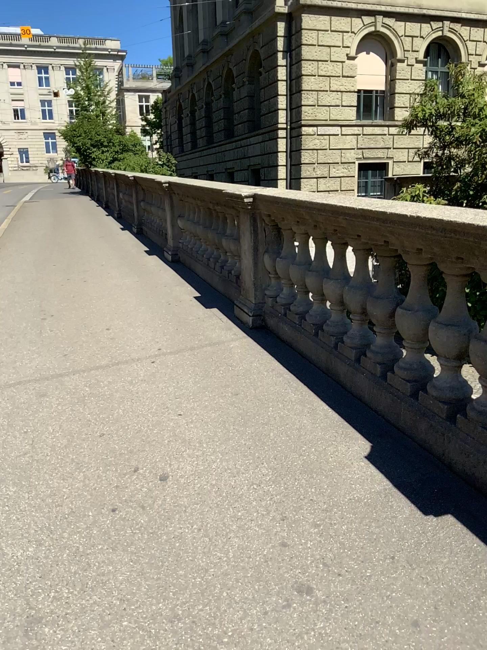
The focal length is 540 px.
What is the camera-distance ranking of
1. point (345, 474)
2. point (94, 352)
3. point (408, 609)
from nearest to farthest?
1. point (408, 609)
2. point (345, 474)
3. point (94, 352)

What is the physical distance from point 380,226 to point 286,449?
1124mm

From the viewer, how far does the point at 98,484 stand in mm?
2330

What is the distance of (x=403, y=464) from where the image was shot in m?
2.35

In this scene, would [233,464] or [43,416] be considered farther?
[43,416]

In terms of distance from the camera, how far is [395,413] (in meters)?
2.59

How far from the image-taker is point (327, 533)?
1.97m

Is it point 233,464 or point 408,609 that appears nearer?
point 408,609

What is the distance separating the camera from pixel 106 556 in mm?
1905

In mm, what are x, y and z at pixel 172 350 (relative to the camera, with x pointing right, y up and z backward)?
(-524, -198, -3930)

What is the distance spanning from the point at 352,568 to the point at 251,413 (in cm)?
120

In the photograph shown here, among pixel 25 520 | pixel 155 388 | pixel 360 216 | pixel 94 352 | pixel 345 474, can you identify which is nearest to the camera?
pixel 25 520

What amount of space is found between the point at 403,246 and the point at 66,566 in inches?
73.9

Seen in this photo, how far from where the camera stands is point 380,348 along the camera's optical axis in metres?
2.86

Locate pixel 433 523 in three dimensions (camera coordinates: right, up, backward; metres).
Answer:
(0.69, -0.73, -1.98)

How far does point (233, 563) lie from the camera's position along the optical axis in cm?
184

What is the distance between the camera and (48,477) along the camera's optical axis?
2412 millimetres

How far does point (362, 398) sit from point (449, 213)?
1.19 m

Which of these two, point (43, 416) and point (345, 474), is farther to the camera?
point (43, 416)

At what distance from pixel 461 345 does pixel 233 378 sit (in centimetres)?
149

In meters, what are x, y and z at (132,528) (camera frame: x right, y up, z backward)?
(-0.43, -0.78, -2.05)

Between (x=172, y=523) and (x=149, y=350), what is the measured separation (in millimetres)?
2013

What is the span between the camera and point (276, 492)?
2.22m
